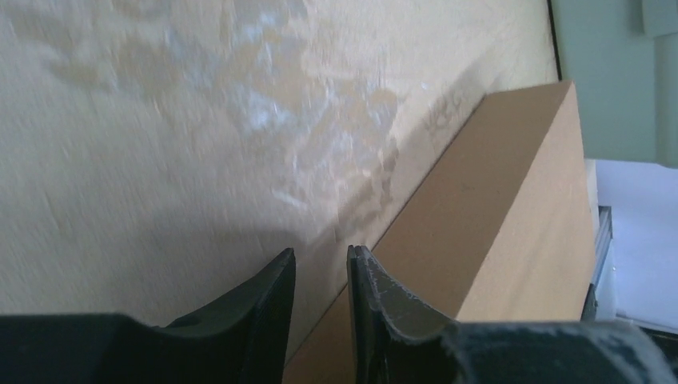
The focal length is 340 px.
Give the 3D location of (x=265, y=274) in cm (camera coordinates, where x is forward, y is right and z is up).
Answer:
(10.9, -2.5, -2.5)

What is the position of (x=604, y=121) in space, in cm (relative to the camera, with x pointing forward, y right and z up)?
(41.2, 31.6, 9.0)

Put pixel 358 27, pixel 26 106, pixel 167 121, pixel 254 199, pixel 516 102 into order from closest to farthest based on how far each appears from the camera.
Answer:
pixel 26 106, pixel 167 121, pixel 254 199, pixel 358 27, pixel 516 102

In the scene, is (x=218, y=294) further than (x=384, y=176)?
No

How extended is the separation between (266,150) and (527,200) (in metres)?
0.145

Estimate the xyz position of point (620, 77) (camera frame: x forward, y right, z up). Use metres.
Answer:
(0.372, 0.302, 0.129)

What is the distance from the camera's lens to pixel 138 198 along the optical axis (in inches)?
4.35

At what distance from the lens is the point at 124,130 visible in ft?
0.350

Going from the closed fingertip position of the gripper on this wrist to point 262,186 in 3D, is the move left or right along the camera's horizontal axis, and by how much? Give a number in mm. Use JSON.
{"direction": "left", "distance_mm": 26}

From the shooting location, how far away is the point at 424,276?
0.532 feet

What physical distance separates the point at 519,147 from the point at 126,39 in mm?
205

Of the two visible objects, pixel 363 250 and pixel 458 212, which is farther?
pixel 458 212

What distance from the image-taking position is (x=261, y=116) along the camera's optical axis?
140mm

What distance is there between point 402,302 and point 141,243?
85 millimetres

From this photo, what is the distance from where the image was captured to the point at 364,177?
0.602 feet

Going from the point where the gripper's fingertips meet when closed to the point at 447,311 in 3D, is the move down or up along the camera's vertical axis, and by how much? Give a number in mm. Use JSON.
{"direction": "down", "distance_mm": 24}

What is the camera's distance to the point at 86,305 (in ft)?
0.334

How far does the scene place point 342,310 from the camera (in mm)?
166

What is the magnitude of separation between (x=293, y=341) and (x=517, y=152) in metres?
0.166

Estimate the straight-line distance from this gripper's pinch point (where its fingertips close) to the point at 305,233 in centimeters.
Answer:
1.5

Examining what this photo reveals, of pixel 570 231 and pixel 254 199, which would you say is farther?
pixel 570 231

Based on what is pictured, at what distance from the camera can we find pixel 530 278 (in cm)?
20.4

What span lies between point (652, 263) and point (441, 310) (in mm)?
792

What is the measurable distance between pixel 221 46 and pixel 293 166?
0.180 feet

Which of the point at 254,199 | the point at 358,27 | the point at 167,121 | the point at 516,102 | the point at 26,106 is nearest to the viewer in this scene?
the point at 26,106

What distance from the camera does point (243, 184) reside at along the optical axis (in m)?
0.136

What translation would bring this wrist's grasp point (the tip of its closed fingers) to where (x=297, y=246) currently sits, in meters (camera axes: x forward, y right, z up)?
(0.007, -0.013, 0.001)
